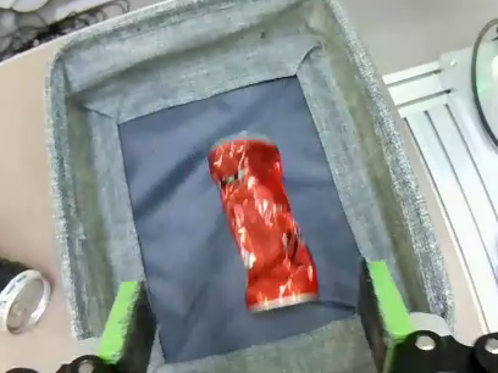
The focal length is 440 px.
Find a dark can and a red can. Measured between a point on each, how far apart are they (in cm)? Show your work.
Dark can: at (16, 293), depth ≈ 28.9 cm
Red can: at (247, 170), depth ≈ 30.3 cm
Difference across the image ≈ 19.1 cm
Depth difference = 30.3 - 28.9 = 1.4 cm
Total distance = √(difference across the image² + depth difference²) = √(19.1² + 1.4²) = 19.2 cm
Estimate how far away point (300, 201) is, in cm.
33.5
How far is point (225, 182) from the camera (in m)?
0.308
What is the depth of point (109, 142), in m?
0.359
